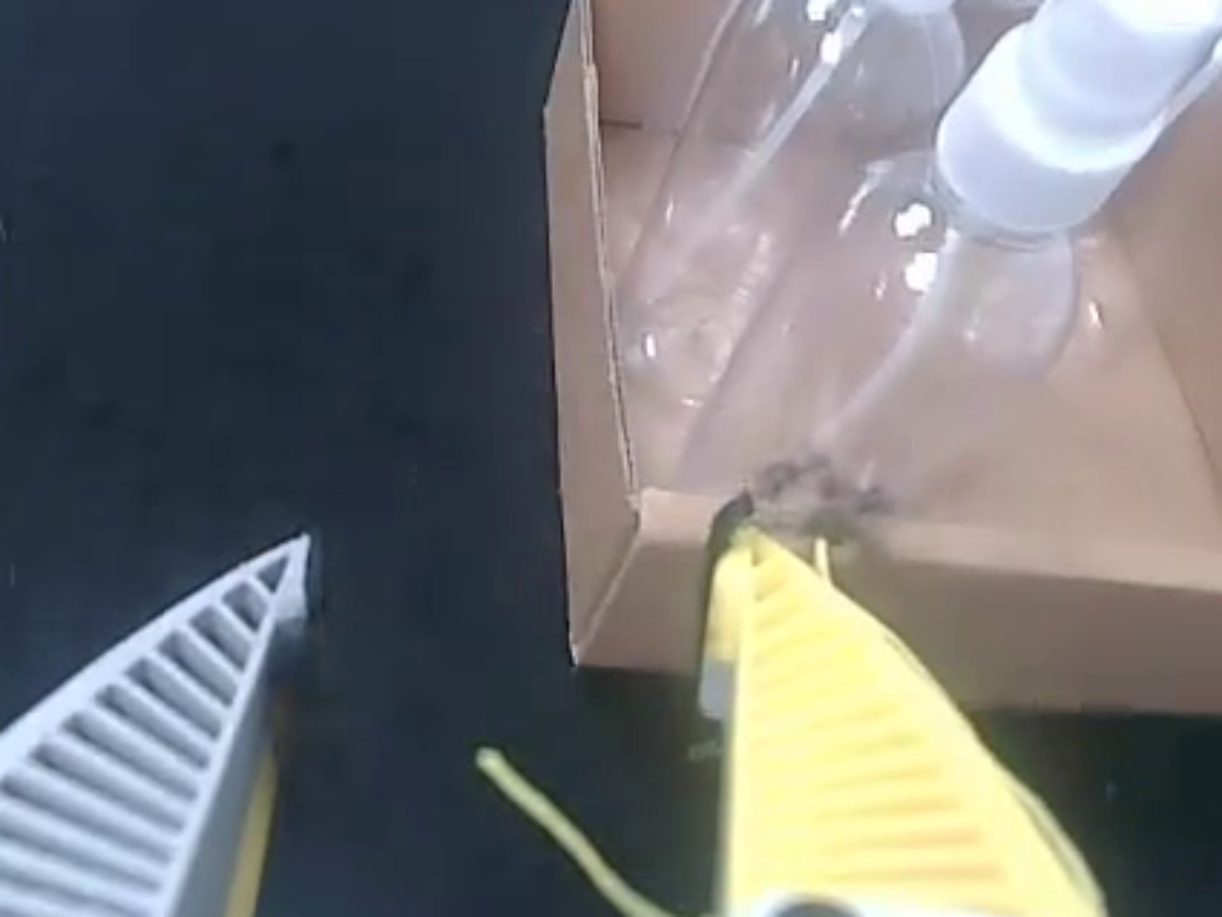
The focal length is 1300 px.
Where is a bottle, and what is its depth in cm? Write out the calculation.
Pixel: (898, 343)
Opposite edges: (903, 159), (1076, 303)
Apparent span = √((1076 − 903)² + (303 − 159)²) = 225 px
Real span ≈ 3.2 cm
Depth = focal length × real span / apparent span = 1300 × 3.2 / 225 = 18.5 cm
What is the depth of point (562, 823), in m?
0.223
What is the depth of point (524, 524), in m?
0.257
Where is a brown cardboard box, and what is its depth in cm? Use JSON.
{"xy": [1154, 605], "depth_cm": 22.3}
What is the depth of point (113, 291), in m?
0.274
